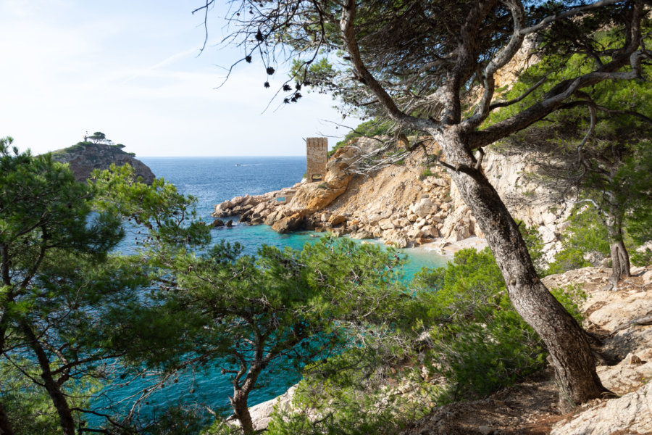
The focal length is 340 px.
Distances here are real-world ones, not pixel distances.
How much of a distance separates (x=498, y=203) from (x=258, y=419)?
6900 mm

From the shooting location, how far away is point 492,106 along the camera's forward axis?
318 centimetres

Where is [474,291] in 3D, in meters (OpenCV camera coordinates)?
(2.68, 1.33, 6.12)

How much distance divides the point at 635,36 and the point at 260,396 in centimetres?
1018

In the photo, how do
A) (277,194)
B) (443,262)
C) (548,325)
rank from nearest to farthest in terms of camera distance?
1. (548,325)
2. (443,262)
3. (277,194)

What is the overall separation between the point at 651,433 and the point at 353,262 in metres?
3.83

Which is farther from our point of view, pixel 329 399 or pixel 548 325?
pixel 329 399

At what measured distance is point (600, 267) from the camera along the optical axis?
8750 millimetres

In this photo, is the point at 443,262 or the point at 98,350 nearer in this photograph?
the point at 98,350

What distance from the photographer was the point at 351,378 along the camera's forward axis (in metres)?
4.95

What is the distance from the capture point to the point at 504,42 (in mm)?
4434

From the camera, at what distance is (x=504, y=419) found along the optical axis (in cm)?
313

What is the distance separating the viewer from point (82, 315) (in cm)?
341

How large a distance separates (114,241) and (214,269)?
4.63 feet

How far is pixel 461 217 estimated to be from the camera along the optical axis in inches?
801

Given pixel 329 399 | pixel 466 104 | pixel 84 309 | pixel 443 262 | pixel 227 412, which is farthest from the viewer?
pixel 443 262

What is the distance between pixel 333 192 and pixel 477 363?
24.7m

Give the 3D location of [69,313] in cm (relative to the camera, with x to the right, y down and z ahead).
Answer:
(-257, 96, 340)

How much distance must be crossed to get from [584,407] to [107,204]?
572 cm

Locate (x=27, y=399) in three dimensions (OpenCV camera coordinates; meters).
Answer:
(-3.91, 2.37, 4.44)

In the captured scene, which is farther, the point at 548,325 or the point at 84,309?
the point at 84,309

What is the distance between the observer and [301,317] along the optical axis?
15.7ft

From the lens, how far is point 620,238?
6262 mm
